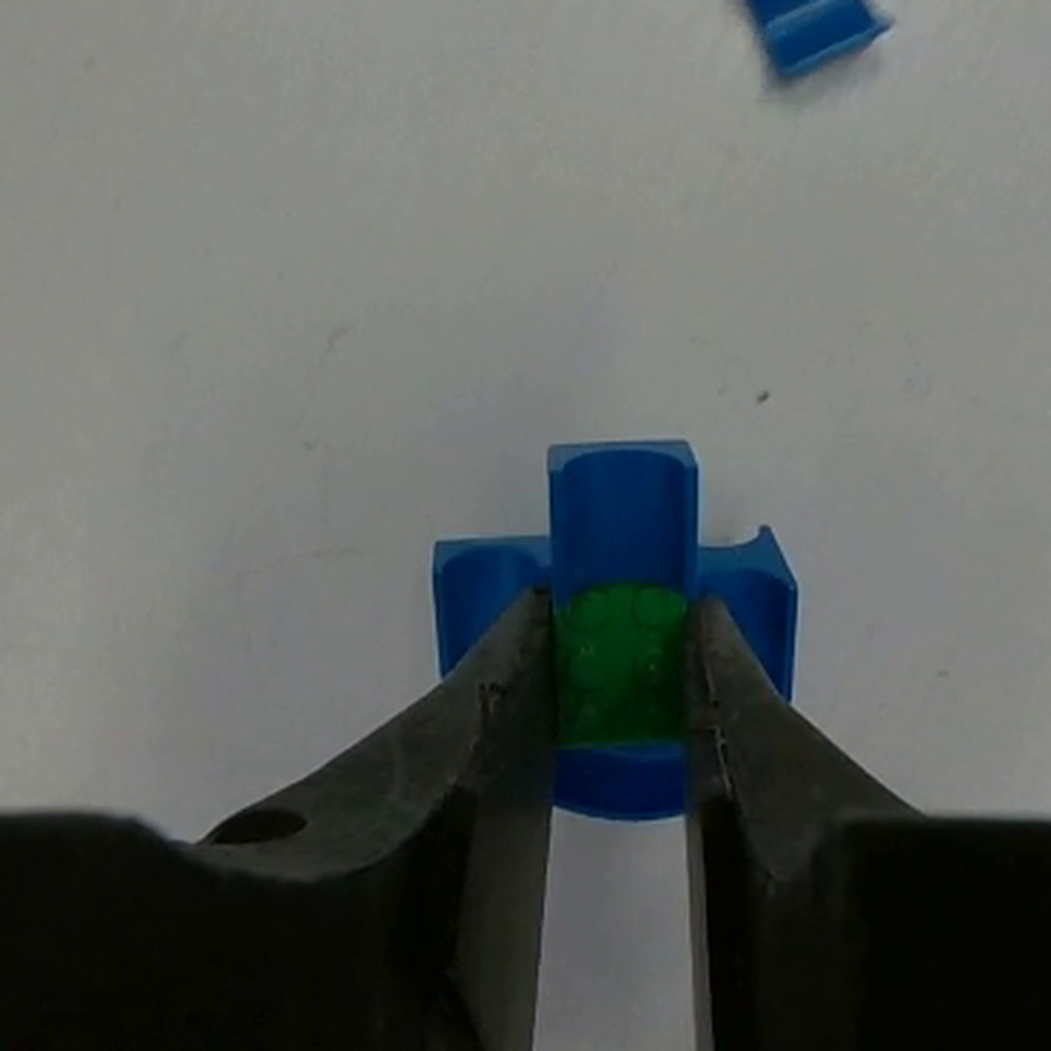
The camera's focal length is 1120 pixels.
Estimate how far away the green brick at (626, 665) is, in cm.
11.8
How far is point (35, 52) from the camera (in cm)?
15.7
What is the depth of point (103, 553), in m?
0.18
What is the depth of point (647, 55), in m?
0.16
